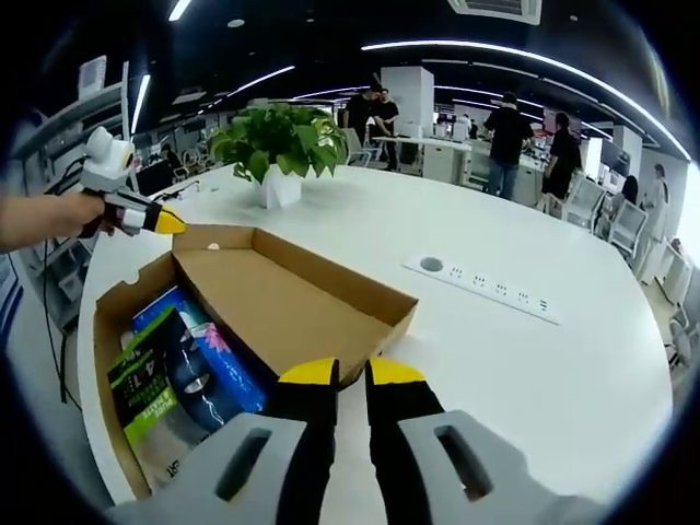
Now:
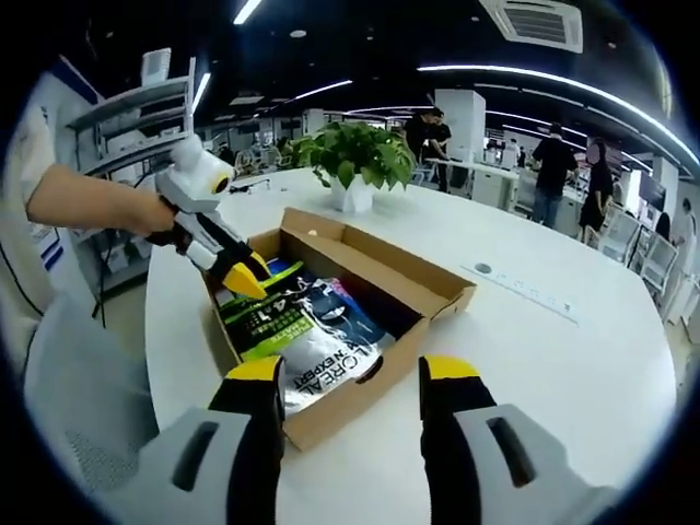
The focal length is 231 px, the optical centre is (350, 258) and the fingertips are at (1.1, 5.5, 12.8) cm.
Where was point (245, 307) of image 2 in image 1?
[125, 368]
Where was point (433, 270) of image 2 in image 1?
[363, 284]
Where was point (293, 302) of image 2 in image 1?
[161, 364]
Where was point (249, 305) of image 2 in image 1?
[128, 366]
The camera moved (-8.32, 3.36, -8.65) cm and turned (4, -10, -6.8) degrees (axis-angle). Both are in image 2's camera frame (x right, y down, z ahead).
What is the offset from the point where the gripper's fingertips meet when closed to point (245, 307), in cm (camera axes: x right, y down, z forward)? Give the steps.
In image 1: (125, 368)
Lens distortion: too large to triangulate
Depth ≈ 23.1 cm
Right of the camera ≈ -11.5 cm
Down from the camera ≈ 5.4 cm
Offset = (right, down, depth) - fingertips = (-11.5, 5.4, 23.1) - (1.1, 5.5, 12.8) = (-12.6, -0.1, 10.3) cm
Between the fingers? no
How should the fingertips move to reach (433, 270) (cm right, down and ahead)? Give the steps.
In image 1: (363, 284)
Lens distortion: too large to triangulate
Depth ≈ 35.2 cm
Right of the camera ≈ 13.3 cm
Down from the camera ≈ 1.9 cm
Offset = (right, down, depth) - fingertips = (13.3, 1.9, 35.2) - (1.1, 5.5, 12.8) = (12.2, -3.6, 22.4) cm
Between the fingers? no
